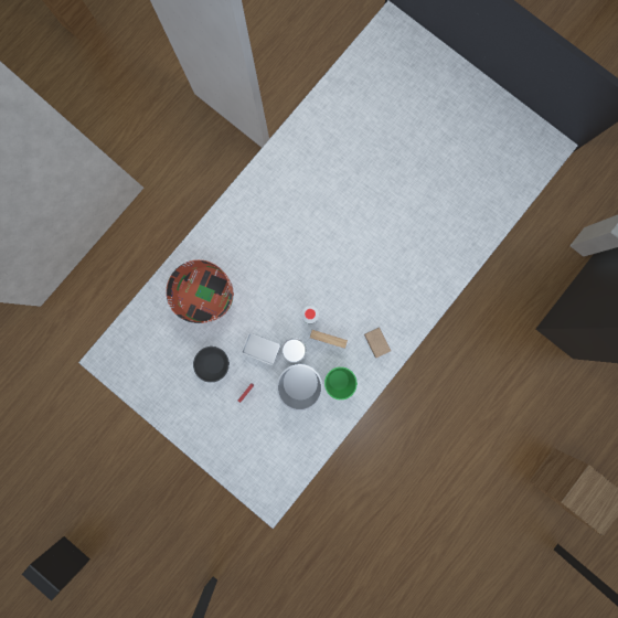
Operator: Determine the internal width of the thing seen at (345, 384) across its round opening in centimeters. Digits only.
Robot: 8.5
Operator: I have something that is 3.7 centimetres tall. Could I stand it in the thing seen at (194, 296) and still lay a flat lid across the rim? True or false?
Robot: True
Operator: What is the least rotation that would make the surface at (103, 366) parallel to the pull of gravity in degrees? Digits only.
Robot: 90
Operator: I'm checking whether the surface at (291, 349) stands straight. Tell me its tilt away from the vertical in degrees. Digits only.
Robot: 90
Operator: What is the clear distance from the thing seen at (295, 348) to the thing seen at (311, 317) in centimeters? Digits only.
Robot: 5.1
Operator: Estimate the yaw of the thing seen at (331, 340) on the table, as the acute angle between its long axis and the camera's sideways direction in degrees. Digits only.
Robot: 17
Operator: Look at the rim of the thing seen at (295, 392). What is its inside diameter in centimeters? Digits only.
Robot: 11.7
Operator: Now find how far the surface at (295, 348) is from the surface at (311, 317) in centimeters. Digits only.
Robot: 9.4
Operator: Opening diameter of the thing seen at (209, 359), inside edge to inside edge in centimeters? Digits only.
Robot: 9.8
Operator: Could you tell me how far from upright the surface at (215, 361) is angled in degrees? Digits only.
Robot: 89
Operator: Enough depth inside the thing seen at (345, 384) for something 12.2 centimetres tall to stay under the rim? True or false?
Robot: False
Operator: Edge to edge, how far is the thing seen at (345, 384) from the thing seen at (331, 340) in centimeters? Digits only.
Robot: 5.5
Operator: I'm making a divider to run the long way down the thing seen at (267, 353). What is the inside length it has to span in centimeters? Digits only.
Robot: 9.5
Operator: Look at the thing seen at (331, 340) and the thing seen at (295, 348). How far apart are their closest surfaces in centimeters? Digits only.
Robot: 2.1
